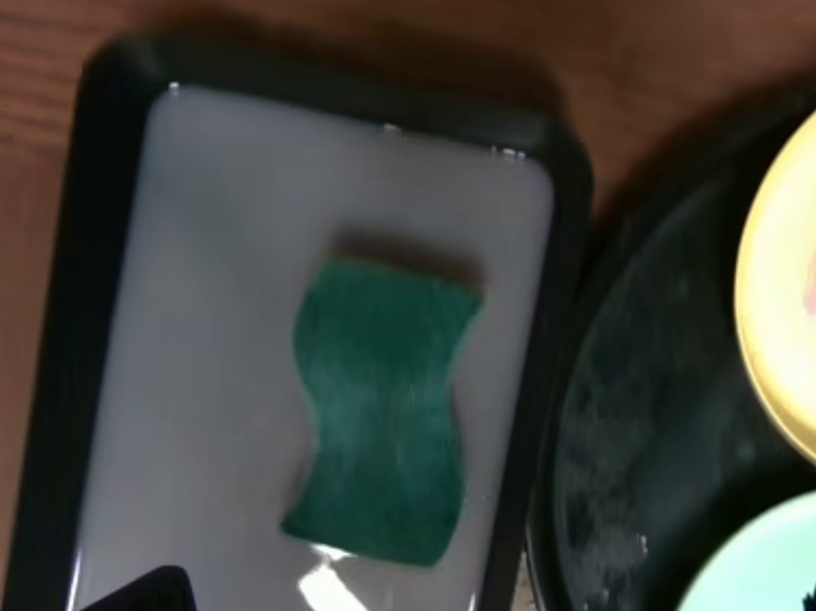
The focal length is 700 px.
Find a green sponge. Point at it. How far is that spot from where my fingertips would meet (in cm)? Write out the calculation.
Where the fingertips would meet: at (495, 607), depth: about 9.5 cm
Green sponge: at (383, 316), depth: about 26.8 cm
Ahead = object depth - fingertip depth = 26.8 - 9.5 = 17.3 cm
Right of the fingertips: about -4.5 cm
Down from the fingertips: about -5.0 cm
Distance = sqrt(ahead^2 + right^2 + down^2) = sqrt(17.3^2 + (-4.5)^2 + (-5.0)^2) = 18.6 cm
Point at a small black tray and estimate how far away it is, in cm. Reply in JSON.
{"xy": [672, 463], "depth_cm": 31.6}
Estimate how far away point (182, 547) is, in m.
0.294
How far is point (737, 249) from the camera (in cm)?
31.3
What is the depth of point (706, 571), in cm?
29.8
